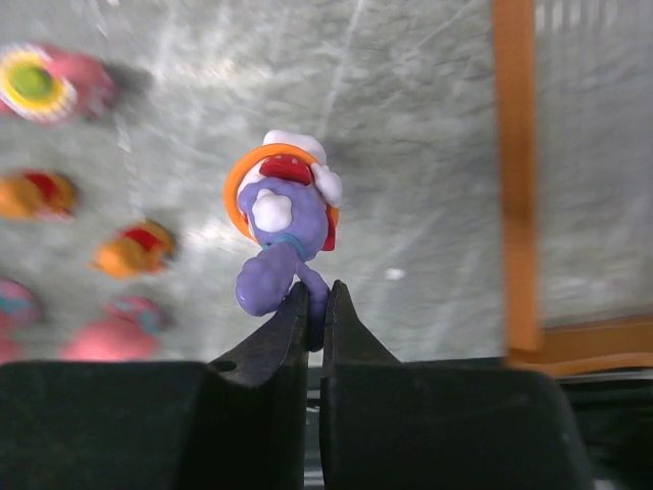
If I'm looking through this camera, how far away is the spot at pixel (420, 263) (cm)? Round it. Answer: 28 cm
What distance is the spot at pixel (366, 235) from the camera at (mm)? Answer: 275 mm
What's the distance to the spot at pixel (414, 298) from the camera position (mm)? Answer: 289 mm
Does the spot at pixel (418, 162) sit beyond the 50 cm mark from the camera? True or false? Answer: false
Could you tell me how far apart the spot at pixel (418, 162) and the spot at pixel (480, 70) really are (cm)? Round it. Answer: 7 cm
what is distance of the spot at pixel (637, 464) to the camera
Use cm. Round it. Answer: 28 cm
